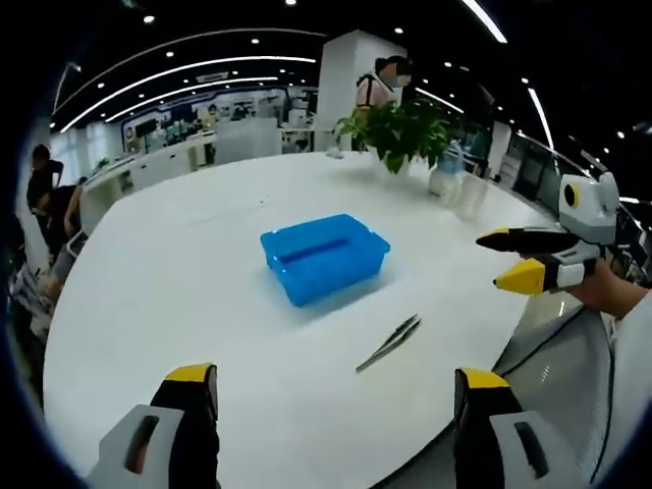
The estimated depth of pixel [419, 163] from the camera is 115 cm.
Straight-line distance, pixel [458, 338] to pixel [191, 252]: 50 cm.
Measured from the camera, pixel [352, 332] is 27 cm away.
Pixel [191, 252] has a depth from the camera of 36 cm.
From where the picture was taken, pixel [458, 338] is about 26 cm away.
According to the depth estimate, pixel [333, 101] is 236 cm from the camera.
